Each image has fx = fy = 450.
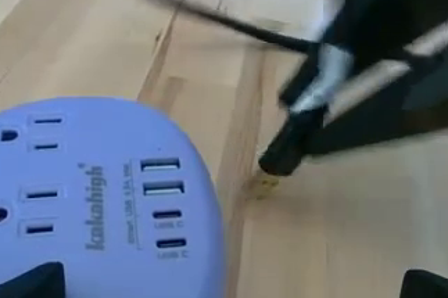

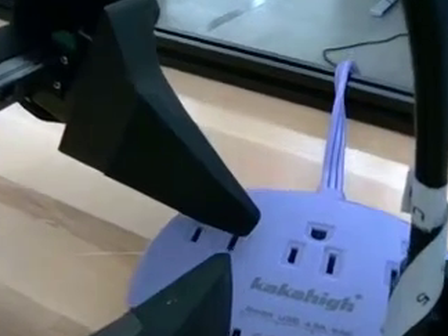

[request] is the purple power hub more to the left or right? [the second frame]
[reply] right
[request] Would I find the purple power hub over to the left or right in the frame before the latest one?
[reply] left
